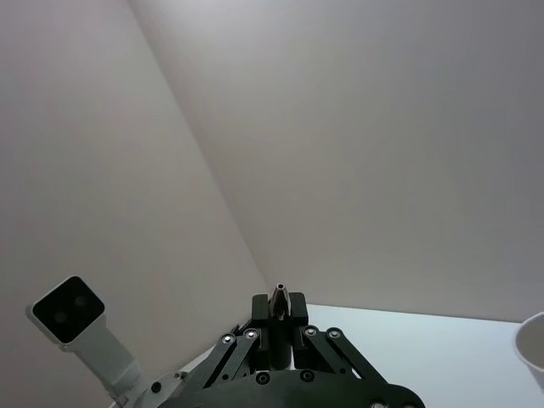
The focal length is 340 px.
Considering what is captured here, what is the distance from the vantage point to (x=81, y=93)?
0.635 m

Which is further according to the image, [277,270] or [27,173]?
[277,270]

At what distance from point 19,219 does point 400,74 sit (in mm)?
631

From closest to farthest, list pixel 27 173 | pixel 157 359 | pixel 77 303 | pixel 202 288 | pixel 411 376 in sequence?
1. pixel 77 303
2. pixel 411 376
3. pixel 27 173
4. pixel 157 359
5. pixel 202 288

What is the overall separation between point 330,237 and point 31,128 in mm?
575

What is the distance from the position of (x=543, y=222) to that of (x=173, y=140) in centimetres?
66.5

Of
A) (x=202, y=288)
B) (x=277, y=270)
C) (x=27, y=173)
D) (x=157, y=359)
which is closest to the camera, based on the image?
(x=27, y=173)

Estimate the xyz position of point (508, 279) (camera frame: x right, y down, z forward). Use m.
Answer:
(0.308, 0.097, 0.428)

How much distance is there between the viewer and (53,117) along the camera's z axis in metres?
0.601

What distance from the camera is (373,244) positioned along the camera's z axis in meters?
0.583

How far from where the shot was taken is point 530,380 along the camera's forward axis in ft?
1.186

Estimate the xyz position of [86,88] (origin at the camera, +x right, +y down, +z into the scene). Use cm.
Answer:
(-35.6, -22.4, 64.2)

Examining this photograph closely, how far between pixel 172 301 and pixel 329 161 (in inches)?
17.16

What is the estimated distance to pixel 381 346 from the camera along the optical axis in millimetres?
538

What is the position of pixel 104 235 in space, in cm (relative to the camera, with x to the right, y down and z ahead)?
(-31.6, 6.0, 63.4)

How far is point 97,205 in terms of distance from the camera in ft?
2.074

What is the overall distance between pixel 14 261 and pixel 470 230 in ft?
2.286

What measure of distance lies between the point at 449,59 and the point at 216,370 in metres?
0.412

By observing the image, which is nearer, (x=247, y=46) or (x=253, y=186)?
(x=247, y=46)

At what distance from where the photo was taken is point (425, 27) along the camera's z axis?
1.265 feet

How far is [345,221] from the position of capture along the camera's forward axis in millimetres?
611

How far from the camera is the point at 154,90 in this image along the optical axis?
733mm
